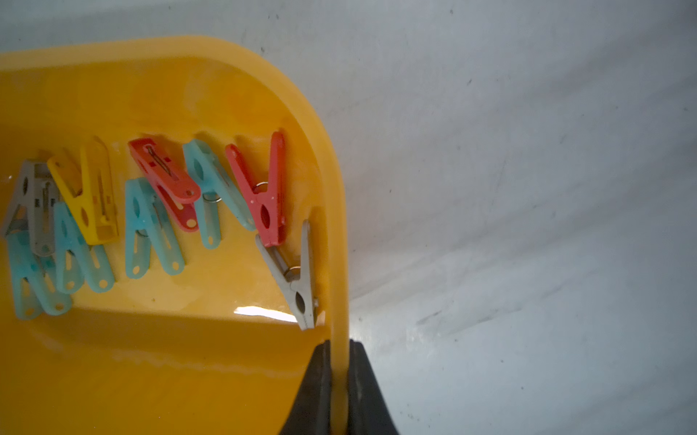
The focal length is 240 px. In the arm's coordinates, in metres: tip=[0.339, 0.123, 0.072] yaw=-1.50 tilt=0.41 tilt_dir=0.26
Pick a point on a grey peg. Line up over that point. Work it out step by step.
Grey peg: pixel (296, 283)
Spot straight below the gripper: (343, 356)
Error right in the image ≈ -0.028 m
Error up in the image ≈ 0.015 m
Image right, in the arm's axes = (cos(yaw), sin(yaw)) = (cos(-1.50), sin(-1.50)) = (0.071, -0.997)
Image up, in the arm's axes = (-sin(yaw), cos(yaw)) = (0.997, 0.071)
Move = error right × image right + error up × image up = -0.028 × (0.071, -0.997) + 0.015 × (0.997, 0.071) = (0.013, 0.029) m
Target = tip + move = (0.339, 0.123) + (0.013, 0.029) = (0.352, 0.152) m
Length of the move = √(0.013² + 0.029²) = 0.032 m
Lined up to begin with (within 0.02 m)? 0.032 ≥ 0.02, so no
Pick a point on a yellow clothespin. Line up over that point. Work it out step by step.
Yellow clothespin: pixel (85, 189)
Spot straight below the gripper: (343, 356)
Error right in the image ≈ -0.141 m
Error up in the image ≈ 0.061 m
Image right, in the arm's axes = (cos(yaw), sin(yaw)) = (cos(-1.50), sin(-1.50)) = (0.071, -0.997)
Image up, in the arm's axes = (-sin(yaw), cos(yaw)) = (0.997, 0.071)
Move = error right × image right + error up × image up = -0.141 × (0.071, -0.997) + 0.061 × (0.997, 0.071) = (0.051, 0.145) m
Target = tip + move = (0.339, 0.123) + (0.051, 0.145) = (0.390, 0.268) m
Length of the move = √(0.051² + 0.145²) = 0.154 m
Lined up to begin with (within 0.02 m)? 0.154 ≥ 0.02, so no
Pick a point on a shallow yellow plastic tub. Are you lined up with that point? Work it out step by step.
Shallow yellow plastic tub: pixel (151, 360)
Spot straight below the gripper: (343, 356)
Error right in the image ≈ -0.116 m
Error up in the image ≈ -0.032 m
Image right, in the arm's axes = (cos(yaw), sin(yaw)) = (cos(-1.50), sin(-1.50)) = (0.071, -0.997)
Image up, in the arm's axes = (-sin(yaw), cos(yaw)) = (0.997, 0.071)
Move = error right × image right + error up × image up = -0.116 × (0.071, -0.997) + (-0.032) × (0.997, 0.071) = (-0.040, 0.113) m
Target = tip + move = (0.339, 0.123) + (-0.040, 0.113) = (0.299, 0.236) m
Length of the move = √((-0.040)² + 0.113²) = 0.120 m
Lined up (within 0.02 m)? 0.120 ≥ 0.02, so no
